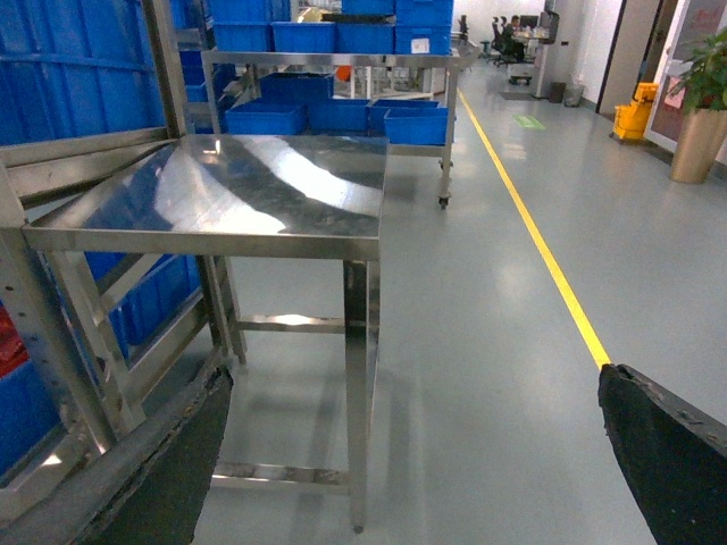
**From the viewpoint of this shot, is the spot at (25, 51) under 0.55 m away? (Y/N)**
N

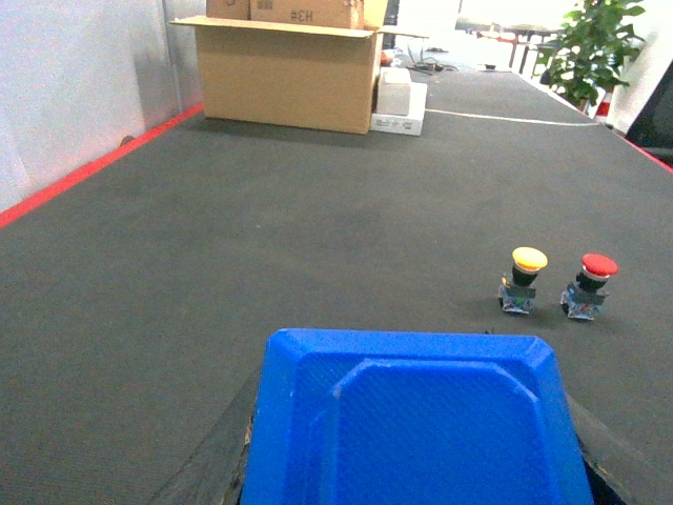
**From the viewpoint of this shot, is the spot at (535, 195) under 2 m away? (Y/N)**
Y

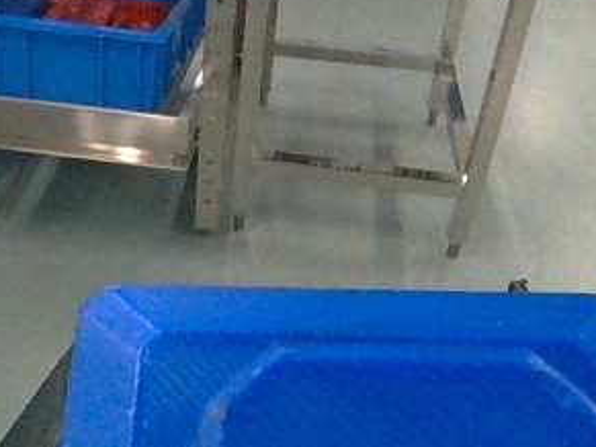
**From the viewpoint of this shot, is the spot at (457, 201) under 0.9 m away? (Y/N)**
N

